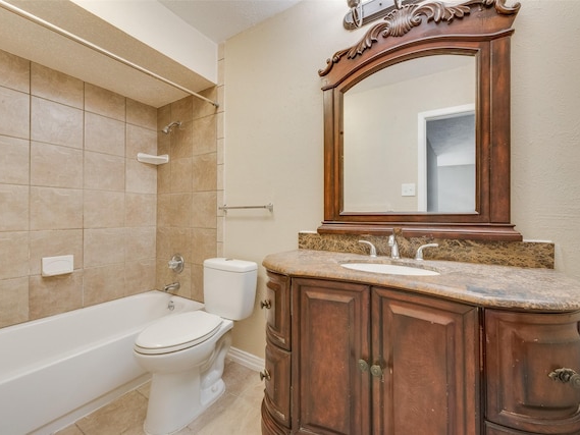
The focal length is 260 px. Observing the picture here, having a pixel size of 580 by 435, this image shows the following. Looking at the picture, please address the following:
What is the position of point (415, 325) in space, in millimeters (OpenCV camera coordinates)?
(368, 319, 771)

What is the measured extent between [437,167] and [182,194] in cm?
185

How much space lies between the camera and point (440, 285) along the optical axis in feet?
2.43

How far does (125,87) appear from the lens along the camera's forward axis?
6.38ft

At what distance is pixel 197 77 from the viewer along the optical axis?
1.84 metres

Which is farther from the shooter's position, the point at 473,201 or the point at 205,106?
the point at 205,106

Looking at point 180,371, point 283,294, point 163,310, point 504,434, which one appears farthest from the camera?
point 163,310

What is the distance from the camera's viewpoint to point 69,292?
5.81 feet

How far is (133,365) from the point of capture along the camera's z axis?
1.54m

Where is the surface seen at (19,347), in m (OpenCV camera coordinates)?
(-1.66, 0.80, 1.49)

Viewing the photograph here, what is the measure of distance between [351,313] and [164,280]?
6.46 feet

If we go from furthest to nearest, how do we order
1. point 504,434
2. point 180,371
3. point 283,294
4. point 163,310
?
point 163,310, point 180,371, point 283,294, point 504,434

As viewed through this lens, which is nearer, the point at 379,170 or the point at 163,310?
the point at 379,170

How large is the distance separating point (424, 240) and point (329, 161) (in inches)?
24.6

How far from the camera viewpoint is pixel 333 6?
57.2 inches

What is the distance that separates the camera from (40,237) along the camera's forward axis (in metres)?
1.65

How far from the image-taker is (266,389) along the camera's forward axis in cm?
109

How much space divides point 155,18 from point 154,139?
1052mm

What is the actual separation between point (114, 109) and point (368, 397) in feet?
8.34

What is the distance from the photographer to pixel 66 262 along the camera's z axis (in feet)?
5.73

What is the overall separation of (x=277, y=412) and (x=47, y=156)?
2119 mm

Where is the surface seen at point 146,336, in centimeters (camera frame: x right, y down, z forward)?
(-73, 61, 127)

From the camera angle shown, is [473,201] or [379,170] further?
[379,170]
